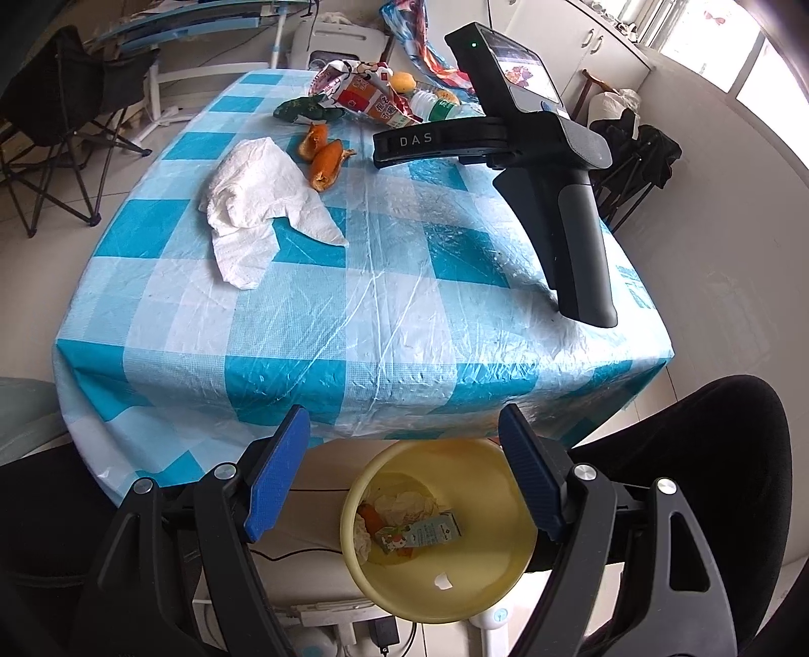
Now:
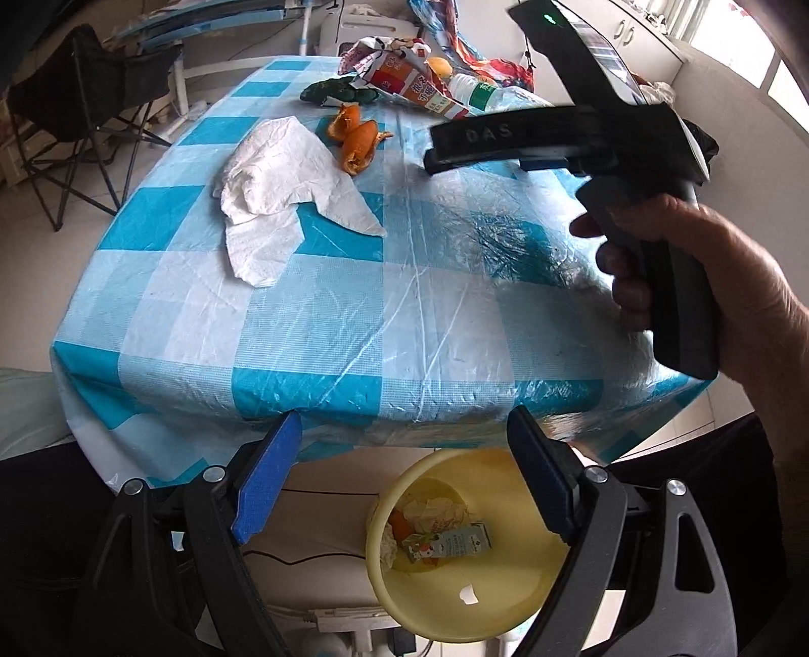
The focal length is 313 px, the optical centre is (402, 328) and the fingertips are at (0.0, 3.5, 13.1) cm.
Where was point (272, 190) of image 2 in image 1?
[251, 206]
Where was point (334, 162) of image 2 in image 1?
[304, 181]
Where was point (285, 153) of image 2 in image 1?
[261, 172]
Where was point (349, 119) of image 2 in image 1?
[318, 138]
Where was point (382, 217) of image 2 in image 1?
[345, 229]
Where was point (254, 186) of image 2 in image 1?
[236, 203]
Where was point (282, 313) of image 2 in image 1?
[264, 311]
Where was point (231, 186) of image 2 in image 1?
[216, 202]
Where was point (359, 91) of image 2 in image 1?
[327, 110]
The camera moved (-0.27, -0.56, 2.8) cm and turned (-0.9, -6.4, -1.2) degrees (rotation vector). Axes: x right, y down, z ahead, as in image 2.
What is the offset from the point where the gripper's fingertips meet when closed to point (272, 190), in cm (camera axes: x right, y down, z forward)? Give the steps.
Match in image 1: (251, 206)
Lens distortion: too large to triangulate
Estimated depth ≈ 13.7 cm
Right of the camera ≈ -6.6 cm
Down from the camera ≈ -7.0 cm
Offset = (right, down, depth) - fingertips = (-6.6, -7.0, 13.7) - (0.0, 3.5, 13.1) = (-6.6, -10.5, 0.6) cm
If I closed now, would that point be between the fingertips? no
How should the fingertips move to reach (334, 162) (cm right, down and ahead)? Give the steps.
Match in image 1: (304, 181)
Lens distortion: noticeable, but triangulation still works here
Without the rotation = (304, 181) rotated by (0.9, 6.4, 1.2) degrees = (344, 177)
Disparity in y = 177 - 162 = 15 px
Pixels from centre = 177 - 328 = -151 px
Depth = (focal length × move down - pixels from centre × move ahead) / disparity = (313 × (-0.56) - (-151) × 2.8) / 15 = (-175.28 - (-422.8)) / 15 = 247.52 / 15 = 16.5 cm
Right of the camera ≈ -4.0 cm
Down from the camera ≈ -9.9 cm
Offset = (right, down, depth) - fingertips = (-4.0, -9.9, 16.5) - (0.0, 3.5, 13.1) = (-4.0, -13.4, 3.4) cm
If I closed now, would that point be between the fingertips? no
